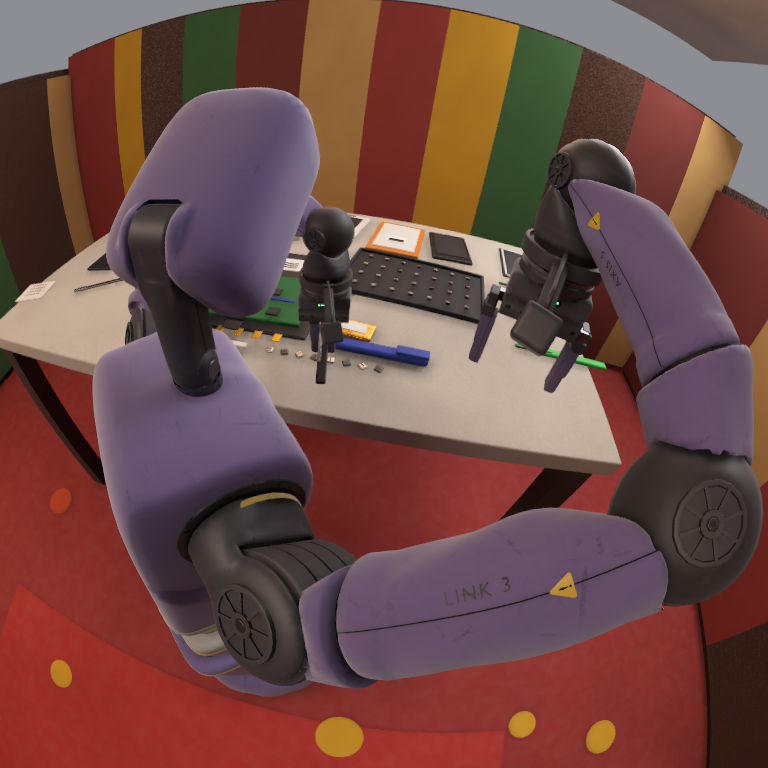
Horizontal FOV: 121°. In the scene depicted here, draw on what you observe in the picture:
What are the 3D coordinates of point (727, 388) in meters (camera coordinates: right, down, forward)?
(0.148, 0.002, 0.108)

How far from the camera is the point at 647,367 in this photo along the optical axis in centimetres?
14.6

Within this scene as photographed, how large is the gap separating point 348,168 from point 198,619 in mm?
1672

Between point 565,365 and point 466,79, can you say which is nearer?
point 565,365

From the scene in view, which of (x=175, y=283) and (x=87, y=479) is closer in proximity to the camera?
(x=175, y=283)

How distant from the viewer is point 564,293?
236 mm

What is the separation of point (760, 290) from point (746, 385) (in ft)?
5.44

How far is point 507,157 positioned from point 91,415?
2166 millimetres

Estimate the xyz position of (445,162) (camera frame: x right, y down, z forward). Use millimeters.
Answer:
(267, -963, 1369)

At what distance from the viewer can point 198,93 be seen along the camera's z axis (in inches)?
46.33

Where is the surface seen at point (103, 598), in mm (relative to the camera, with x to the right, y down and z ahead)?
(-912, 697, 789)

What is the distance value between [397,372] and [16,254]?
2.20m

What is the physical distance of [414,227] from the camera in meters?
1.15

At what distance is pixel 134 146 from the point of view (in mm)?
1347

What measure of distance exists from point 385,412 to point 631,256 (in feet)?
1.44

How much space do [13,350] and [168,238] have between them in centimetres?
89.7

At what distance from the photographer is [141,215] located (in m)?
0.15

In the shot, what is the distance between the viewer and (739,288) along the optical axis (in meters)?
1.02

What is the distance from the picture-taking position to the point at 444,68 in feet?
3.51

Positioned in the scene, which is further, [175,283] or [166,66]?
[166,66]

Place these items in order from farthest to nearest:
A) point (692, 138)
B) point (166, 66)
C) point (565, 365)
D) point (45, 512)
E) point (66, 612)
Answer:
point (166, 66) → point (692, 138) → point (45, 512) → point (66, 612) → point (565, 365)

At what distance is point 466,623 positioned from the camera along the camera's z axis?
0.426ft

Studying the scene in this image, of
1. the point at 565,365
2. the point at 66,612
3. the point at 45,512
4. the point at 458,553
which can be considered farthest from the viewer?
the point at 45,512
